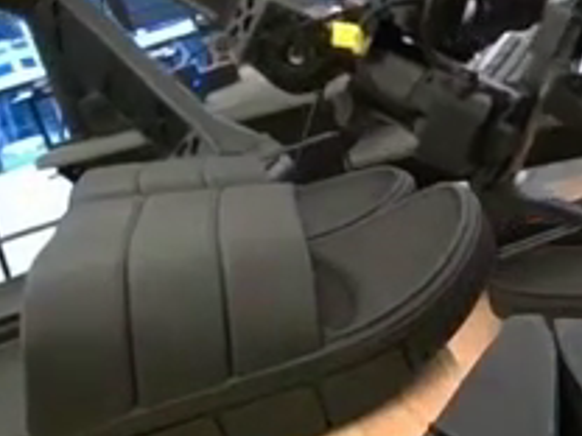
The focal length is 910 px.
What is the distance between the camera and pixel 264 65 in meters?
0.64

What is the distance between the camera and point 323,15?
0.62 metres

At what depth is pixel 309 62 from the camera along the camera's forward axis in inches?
24.91

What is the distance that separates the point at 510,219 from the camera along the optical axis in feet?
2.16

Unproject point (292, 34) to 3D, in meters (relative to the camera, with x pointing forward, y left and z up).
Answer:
(0.631, -0.004, 0.126)

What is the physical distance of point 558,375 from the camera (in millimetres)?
86

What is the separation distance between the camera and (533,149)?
89.5 cm

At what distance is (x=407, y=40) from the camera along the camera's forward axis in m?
0.62

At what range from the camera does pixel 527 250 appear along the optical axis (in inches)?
26.18

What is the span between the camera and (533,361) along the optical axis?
0.09 meters
